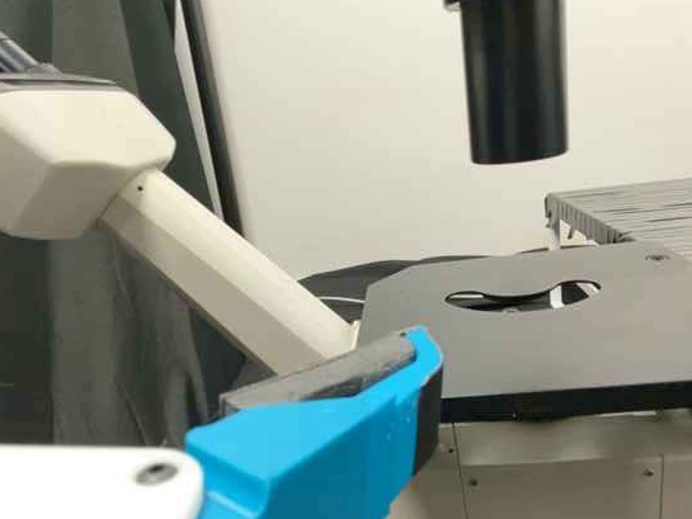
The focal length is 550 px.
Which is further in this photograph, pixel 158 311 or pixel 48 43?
pixel 158 311

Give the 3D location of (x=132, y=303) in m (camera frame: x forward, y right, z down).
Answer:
(0.983, -0.373, 0.078)

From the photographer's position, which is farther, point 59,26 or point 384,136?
point 384,136

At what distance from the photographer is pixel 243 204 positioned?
3.796 feet

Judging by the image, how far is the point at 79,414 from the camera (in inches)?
34.42

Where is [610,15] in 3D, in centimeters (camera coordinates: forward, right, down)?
(94.5, 44.7, -41.3)

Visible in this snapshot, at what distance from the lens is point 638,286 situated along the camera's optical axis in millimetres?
294

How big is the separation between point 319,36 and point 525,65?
881 mm

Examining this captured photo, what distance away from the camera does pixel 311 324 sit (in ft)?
0.926

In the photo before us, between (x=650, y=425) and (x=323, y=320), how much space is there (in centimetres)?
16.5

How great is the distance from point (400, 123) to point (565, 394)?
90.2 centimetres

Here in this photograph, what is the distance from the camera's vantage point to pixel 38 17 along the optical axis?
859 mm

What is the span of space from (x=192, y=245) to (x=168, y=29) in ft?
2.941

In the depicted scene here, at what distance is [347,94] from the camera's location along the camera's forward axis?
106.0 cm

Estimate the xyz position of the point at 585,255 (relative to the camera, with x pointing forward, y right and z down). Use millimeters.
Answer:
(351, 153, -2)

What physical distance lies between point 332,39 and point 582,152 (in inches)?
19.77

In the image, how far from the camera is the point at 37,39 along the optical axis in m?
0.857

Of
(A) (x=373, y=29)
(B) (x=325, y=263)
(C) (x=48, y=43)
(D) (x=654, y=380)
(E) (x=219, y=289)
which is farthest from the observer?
(B) (x=325, y=263)

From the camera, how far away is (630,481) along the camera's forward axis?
0.244m

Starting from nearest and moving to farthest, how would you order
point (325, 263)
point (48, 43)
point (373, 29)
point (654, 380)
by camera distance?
point (654, 380)
point (48, 43)
point (373, 29)
point (325, 263)

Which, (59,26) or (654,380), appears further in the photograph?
(59,26)

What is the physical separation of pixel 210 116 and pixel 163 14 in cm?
18.9

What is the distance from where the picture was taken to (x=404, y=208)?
1090 mm
